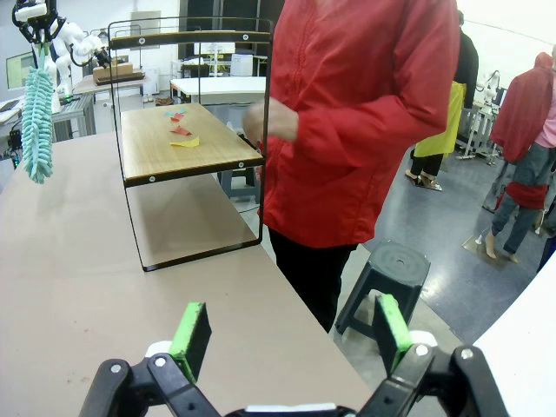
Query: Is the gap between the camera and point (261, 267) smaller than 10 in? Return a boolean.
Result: false
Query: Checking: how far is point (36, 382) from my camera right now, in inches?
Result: 11.2 in
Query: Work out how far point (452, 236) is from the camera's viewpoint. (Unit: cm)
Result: 201.0 cm
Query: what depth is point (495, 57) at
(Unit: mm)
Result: 2970 mm
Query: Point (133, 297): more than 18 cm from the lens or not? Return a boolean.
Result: true
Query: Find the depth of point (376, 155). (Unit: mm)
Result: 482 mm
